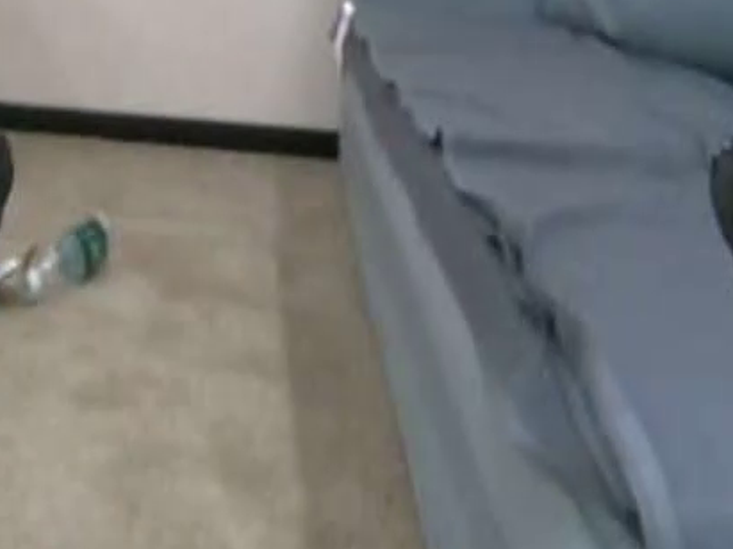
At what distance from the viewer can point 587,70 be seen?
47.47 inches

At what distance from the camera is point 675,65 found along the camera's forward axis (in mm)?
1343

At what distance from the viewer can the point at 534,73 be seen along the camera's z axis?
3.830 feet

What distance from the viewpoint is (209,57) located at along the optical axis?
1814mm

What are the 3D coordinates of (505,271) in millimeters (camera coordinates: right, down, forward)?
(97, -2, 631)

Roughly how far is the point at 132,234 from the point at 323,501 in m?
0.634

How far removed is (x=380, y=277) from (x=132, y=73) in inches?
35.41

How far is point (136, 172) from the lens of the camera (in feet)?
5.566

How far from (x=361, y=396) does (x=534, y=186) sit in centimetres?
46.9

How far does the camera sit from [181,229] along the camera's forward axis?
150.7cm

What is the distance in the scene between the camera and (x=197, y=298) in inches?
51.60

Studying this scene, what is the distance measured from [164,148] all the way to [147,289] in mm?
561

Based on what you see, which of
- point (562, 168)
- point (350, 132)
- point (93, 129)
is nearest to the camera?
point (562, 168)

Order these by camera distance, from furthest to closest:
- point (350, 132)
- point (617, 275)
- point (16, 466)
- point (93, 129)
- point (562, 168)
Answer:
point (93, 129) → point (350, 132) → point (16, 466) → point (562, 168) → point (617, 275)

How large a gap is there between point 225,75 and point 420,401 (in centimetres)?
109.0

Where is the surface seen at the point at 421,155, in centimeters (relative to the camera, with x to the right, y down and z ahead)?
(5.4, -9.1, 88.5)

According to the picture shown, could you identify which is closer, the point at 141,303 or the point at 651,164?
the point at 651,164

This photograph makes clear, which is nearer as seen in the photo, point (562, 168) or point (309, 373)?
point (562, 168)

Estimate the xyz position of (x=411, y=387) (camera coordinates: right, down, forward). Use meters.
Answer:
(0.045, 0.088, 0.936)

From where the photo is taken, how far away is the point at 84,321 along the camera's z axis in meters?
1.200

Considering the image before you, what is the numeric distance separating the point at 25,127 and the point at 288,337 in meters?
0.865

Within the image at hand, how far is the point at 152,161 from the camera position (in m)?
1.746

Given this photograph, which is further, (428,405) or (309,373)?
(309,373)
